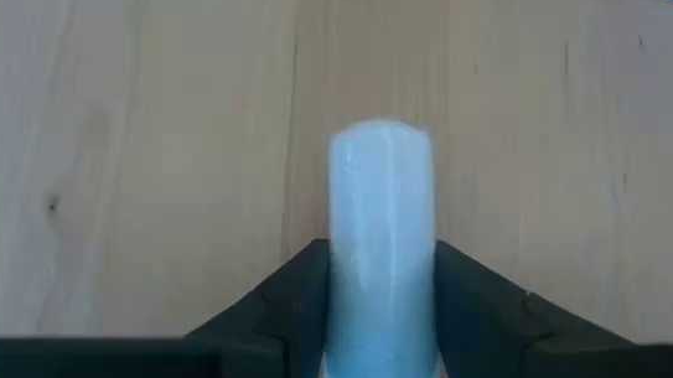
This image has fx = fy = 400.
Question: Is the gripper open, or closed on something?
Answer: closed on an object

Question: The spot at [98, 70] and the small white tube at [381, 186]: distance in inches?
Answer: 3 inches

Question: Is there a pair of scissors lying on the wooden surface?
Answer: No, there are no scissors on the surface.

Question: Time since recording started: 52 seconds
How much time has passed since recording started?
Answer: 52 seconds have passed since recording started.

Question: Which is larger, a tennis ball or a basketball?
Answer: a basketball

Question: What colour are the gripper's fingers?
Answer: The gripper's fingers are black.

